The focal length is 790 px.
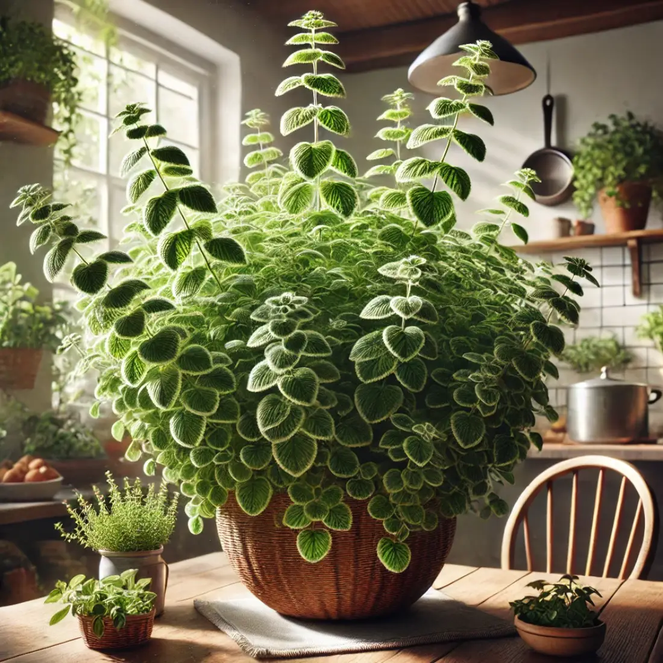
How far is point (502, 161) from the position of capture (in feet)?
11.7

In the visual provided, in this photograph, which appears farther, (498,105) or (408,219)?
(498,105)

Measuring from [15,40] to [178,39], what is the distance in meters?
0.91

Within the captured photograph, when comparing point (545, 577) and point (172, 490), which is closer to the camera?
point (545, 577)

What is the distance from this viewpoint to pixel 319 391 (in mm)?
838

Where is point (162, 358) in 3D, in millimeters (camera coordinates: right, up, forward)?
(-175, -28, 819)

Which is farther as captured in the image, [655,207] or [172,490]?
[655,207]

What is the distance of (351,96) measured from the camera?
12.7 feet

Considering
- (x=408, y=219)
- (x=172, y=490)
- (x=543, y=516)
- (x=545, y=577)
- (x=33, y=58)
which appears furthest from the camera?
(x=543, y=516)

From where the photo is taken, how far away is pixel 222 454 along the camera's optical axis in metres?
0.87

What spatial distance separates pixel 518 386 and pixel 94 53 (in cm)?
194

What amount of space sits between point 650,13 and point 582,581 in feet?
8.85

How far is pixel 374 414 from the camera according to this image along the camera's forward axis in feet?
2.72

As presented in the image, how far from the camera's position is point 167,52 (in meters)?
2.79

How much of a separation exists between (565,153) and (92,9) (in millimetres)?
2032

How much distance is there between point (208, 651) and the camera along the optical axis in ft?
3.06

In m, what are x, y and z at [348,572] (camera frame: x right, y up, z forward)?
(0.02, -0.28, 0.91)

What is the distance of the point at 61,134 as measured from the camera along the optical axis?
2.21m

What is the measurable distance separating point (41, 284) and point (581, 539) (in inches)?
93.3

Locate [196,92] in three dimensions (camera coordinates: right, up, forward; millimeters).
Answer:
(-510, 900, 2980)

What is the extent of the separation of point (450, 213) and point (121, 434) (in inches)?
20.8

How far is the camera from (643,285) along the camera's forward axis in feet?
11.0

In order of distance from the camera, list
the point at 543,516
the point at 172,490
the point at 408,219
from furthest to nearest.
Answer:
the point at 543,516 > the point at 172,490 > the point at 408,219
